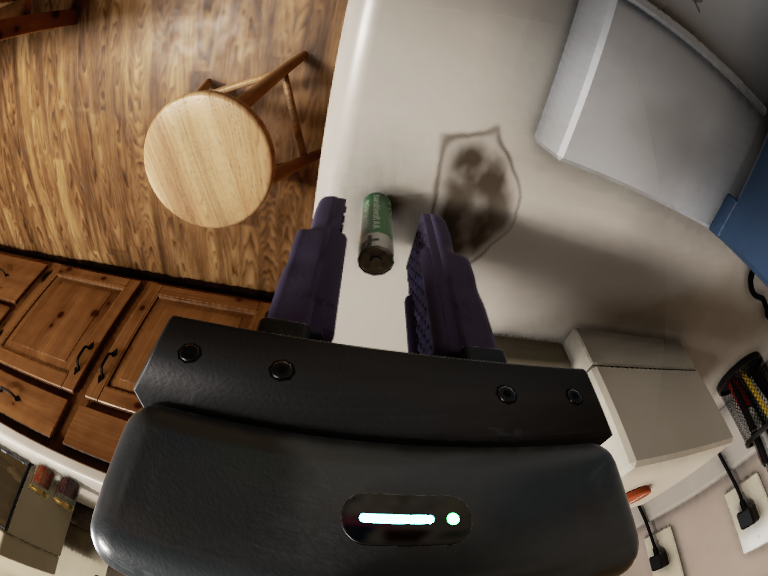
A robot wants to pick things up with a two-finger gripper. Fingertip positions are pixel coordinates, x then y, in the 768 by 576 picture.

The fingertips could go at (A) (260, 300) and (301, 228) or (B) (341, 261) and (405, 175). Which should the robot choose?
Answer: B

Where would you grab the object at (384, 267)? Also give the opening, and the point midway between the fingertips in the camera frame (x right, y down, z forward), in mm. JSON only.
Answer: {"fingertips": [[335, 223], [416, 224]], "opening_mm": 36, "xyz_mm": [-3, -28, 157]}

